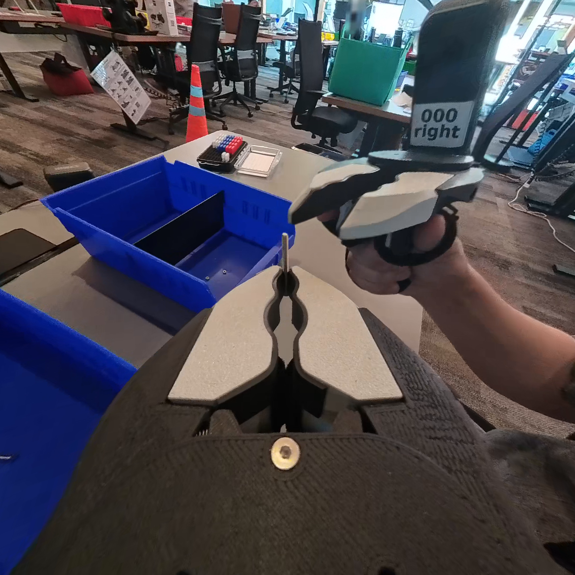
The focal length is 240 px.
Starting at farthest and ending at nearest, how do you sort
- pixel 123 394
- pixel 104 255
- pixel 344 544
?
pixel 104 255, pixel 123 394, pixel 344 544

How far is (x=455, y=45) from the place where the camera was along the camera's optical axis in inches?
5.76

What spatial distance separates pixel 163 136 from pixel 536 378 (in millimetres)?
3332

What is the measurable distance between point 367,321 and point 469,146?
0.617 ft

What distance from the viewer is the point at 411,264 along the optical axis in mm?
160

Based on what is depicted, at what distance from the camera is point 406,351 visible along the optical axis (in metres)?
0.077

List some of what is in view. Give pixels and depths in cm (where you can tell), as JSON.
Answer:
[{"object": "clear case", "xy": [258, 160]}, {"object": "thin metal pin", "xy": [284, 251], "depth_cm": 13.6}, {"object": "grey desk", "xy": [311, 174]}, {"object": "orange cone", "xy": [196, 105], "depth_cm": 181.3}, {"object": "blue bin", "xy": [130, 249], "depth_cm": 28.9}, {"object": "dark divider", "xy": [186, 224], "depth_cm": 38.6}]

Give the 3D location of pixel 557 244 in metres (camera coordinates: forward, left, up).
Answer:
(1.995, -2.235, 0.358)

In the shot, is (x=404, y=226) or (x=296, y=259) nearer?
(x=404, y=226)

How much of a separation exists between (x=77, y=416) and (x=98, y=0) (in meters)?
6.235

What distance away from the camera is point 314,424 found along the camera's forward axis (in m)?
0.267

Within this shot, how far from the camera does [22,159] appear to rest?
78.13 inches

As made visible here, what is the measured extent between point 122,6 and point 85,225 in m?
2.838

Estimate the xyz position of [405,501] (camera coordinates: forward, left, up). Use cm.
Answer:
(4.3, -2.1, -3.8)

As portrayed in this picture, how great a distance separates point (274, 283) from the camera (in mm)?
111

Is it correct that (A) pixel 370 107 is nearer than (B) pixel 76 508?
No

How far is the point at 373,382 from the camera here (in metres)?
0.068

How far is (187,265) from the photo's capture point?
0.410 m
